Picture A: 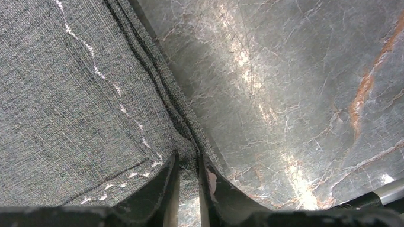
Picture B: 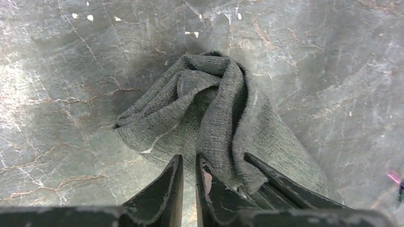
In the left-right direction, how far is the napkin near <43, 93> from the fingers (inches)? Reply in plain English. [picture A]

Roughly 3.0 in left for the napkin near <43, 93>.

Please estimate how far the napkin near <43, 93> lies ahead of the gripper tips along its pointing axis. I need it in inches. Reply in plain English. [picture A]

I'd say 0.8 in.

